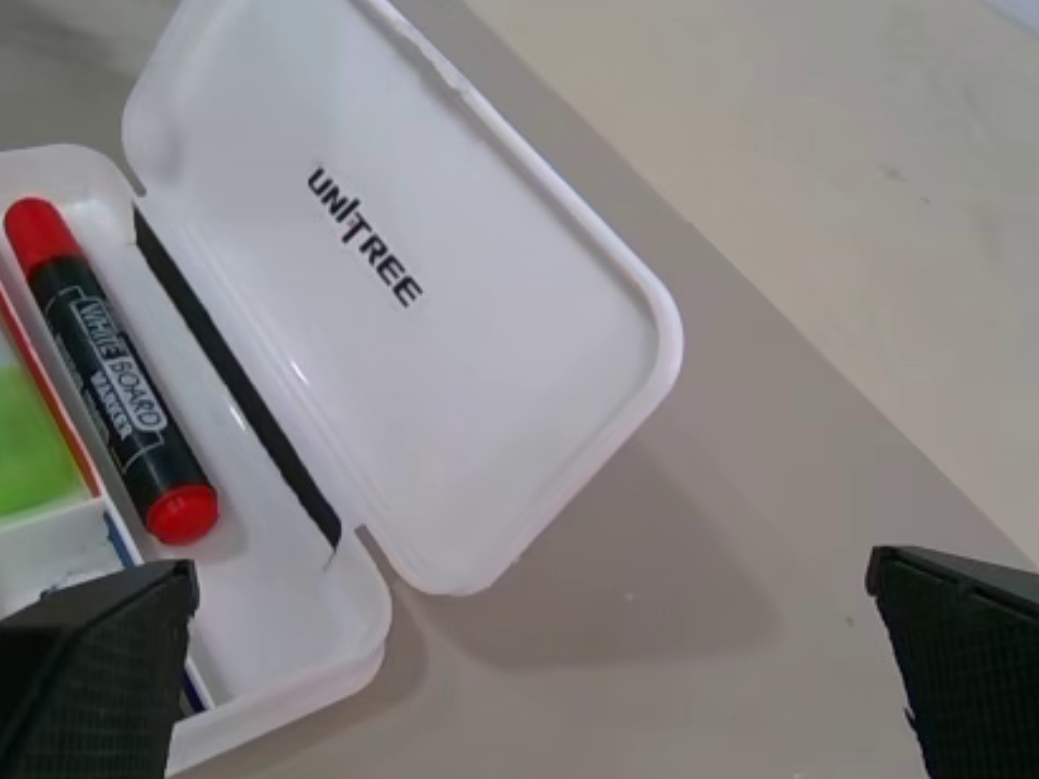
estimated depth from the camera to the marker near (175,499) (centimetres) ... 23.6
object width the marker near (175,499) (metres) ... 0.017
